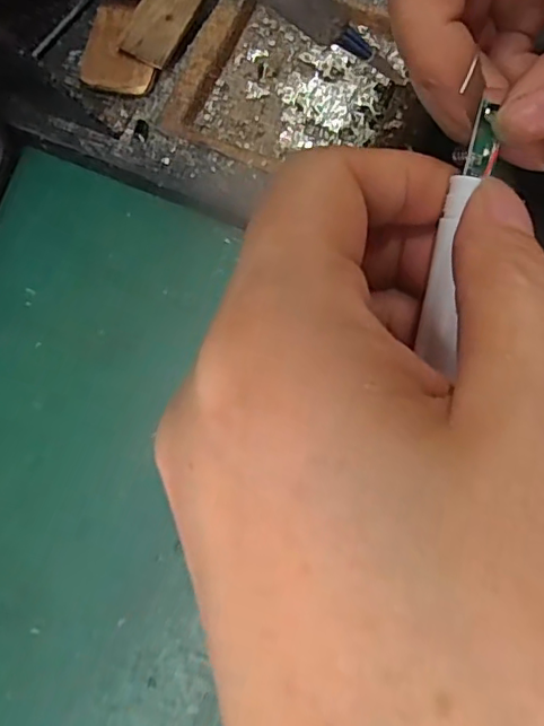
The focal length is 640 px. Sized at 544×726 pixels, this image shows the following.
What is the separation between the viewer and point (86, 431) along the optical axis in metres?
0.206

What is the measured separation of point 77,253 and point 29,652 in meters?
0.105

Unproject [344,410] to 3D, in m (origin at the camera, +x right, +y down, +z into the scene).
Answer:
(0.010, 0.004, 0.090)

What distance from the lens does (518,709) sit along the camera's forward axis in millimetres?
84

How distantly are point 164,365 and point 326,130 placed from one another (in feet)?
0.287

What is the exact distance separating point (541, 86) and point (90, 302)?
0.148 meters

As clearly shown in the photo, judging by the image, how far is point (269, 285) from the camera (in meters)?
0.099

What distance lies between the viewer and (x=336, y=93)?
189 millimetres

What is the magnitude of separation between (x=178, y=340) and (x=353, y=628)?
0.129 m

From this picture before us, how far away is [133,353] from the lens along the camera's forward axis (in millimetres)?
207

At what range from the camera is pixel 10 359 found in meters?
0.210

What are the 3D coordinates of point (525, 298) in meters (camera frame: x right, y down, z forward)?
(0.043, -0.012, 0.105)

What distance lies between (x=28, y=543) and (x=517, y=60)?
19.1 cm

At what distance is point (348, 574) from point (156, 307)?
13.4cm

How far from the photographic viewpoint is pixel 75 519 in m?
0.206

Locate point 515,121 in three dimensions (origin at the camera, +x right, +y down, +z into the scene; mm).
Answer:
(53, -52, 126)

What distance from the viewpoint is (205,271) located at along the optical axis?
204 mm

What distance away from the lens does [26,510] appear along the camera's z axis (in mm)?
209
